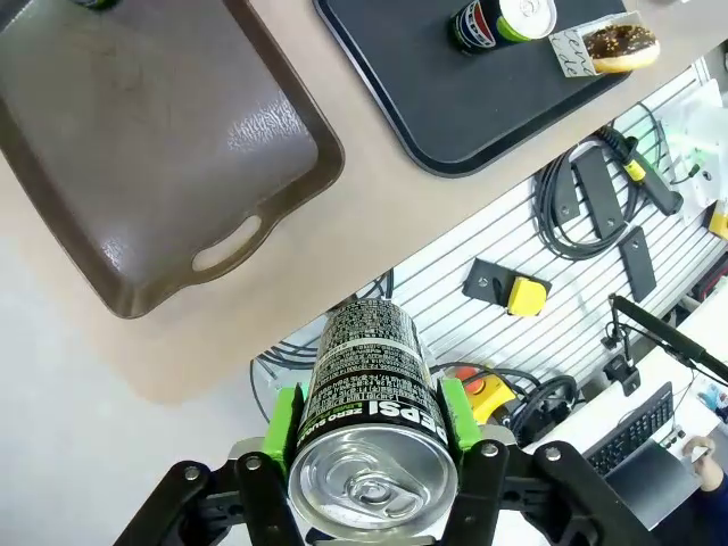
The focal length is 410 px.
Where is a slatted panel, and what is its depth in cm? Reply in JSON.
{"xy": [455, 267], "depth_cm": 61.2}
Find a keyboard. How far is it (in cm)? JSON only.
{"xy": [637, 427], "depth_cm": 74.6}
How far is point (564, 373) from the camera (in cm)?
74.6
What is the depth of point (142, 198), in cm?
35.9
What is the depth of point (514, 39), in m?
0.268
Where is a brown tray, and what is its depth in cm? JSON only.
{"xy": [149, 149], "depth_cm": 34.4}
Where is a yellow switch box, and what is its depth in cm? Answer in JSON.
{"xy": [526, 298], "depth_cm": 61.5}
